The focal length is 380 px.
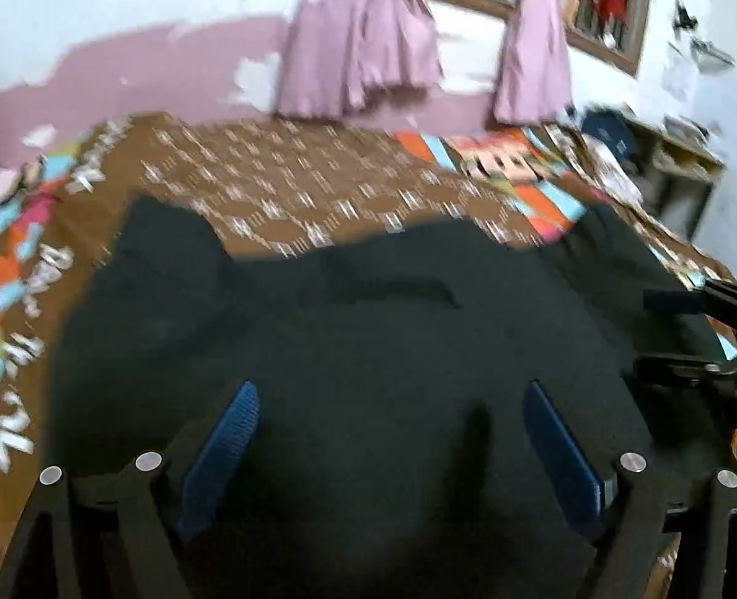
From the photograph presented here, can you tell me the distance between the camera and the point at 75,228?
0.45 metres

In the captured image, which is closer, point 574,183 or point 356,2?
point 356,2

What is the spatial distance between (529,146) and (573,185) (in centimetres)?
27.6

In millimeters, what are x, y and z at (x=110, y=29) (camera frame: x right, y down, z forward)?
(-708, -701, 643)

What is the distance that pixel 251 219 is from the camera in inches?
18.68

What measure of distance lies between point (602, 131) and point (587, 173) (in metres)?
0.35

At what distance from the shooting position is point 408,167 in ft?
2.05

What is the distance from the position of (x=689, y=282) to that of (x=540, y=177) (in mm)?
519

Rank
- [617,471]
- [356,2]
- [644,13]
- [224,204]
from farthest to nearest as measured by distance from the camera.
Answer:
[644,13] > [356,2] > [224,204] > [617,471]

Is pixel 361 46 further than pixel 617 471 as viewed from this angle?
Yes

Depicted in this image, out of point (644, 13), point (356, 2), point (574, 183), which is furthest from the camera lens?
point (644, 13)

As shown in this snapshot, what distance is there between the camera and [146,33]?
69.9 centimetres

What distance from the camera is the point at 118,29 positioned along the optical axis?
2.142 feet

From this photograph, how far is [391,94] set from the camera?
3.453ft

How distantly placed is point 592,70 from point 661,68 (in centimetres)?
65.0

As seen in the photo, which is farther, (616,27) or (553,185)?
(616,27)

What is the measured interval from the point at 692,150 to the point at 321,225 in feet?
5.69

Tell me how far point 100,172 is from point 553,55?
1.42 meters

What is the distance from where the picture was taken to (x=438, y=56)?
96.8 cm

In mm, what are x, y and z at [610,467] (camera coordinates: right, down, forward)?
(55, 40, 68)

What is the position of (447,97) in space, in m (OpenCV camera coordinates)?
(0.259, -0.670, 1.119)

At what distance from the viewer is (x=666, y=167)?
3.843 ft

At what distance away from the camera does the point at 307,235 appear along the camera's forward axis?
18.91 inches
